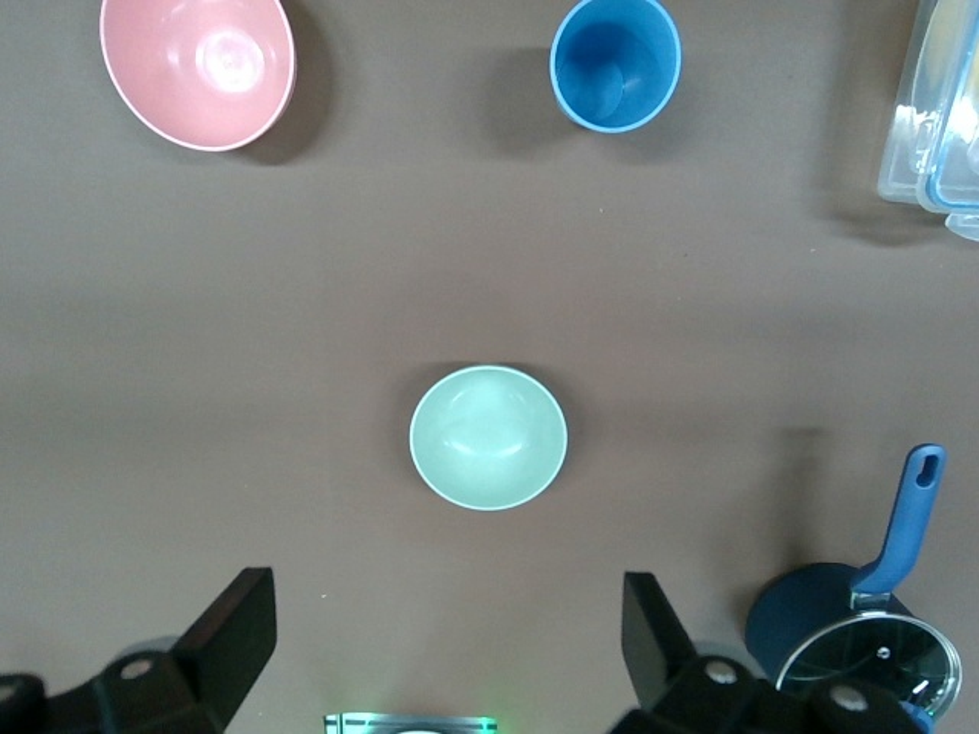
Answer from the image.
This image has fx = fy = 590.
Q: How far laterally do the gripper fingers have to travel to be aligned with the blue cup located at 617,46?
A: 4.2 inches to the right
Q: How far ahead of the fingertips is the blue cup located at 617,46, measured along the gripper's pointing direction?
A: approximately 12.3 inches
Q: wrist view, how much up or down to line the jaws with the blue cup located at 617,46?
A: 10.6 inches up
